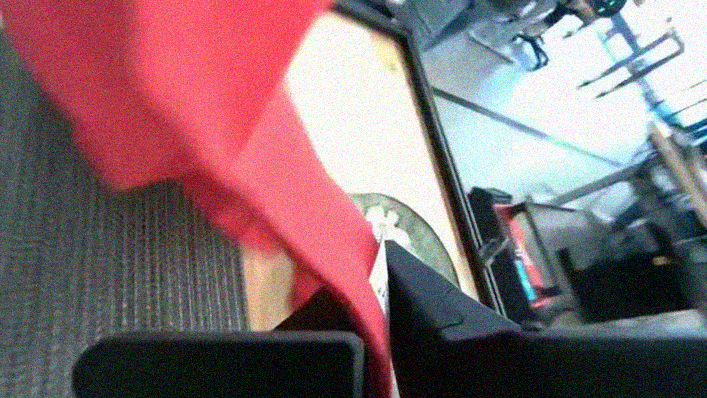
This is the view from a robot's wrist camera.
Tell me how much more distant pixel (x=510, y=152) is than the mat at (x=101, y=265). about 7.8 feet
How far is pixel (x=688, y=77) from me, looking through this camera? about 12.6 feet
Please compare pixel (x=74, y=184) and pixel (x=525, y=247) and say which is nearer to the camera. pixel (x=74, y=184)
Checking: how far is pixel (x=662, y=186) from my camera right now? about 6.9 feet
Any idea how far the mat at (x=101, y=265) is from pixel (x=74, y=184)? about 0.2 feet
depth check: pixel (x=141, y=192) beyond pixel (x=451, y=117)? no
